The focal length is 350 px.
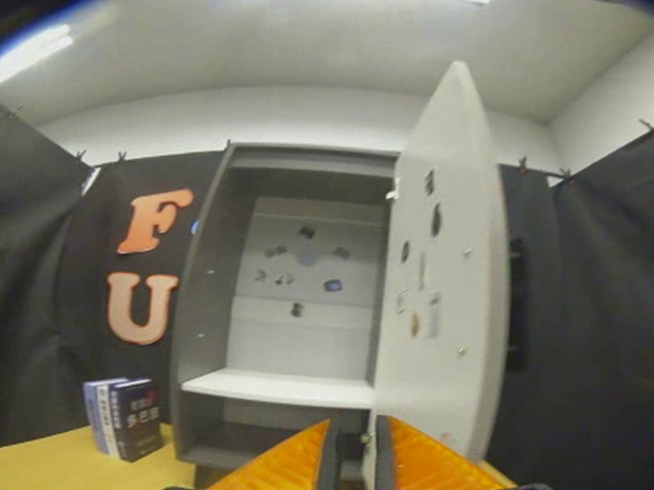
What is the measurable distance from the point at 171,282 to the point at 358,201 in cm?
71.4

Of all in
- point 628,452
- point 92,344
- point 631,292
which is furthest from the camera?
point 92,344

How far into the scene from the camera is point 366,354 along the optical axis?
0.84 m

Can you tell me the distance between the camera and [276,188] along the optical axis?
0.87 metres

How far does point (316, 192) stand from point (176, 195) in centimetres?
66.2

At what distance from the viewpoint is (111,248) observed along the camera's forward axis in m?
1.19

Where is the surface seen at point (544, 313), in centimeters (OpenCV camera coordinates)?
(75.6, 24.6, 100.7)

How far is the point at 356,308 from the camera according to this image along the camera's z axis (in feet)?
2.89

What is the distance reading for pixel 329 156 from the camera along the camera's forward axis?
75.2 cm

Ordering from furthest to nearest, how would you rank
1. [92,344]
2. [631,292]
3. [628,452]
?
[92,344] > [631,292] > [628,452]

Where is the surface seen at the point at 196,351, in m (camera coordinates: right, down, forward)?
(-0.267, 0.233, 0.628)

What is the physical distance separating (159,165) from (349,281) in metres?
1.01

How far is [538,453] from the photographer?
2.678 ft

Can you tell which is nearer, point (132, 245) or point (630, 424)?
point (630, 424)

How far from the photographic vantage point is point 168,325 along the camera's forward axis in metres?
1.08

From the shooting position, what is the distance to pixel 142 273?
1.15 m

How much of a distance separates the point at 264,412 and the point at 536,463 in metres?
0.97

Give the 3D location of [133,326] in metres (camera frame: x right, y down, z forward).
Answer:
(-0.707, 0.298, 1.076)

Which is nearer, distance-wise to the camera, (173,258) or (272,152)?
(272,152)

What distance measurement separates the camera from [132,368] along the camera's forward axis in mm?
1025

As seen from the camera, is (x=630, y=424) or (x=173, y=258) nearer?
(x=630, y=424)

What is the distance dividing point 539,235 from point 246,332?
1.07m

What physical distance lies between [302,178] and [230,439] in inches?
27.58
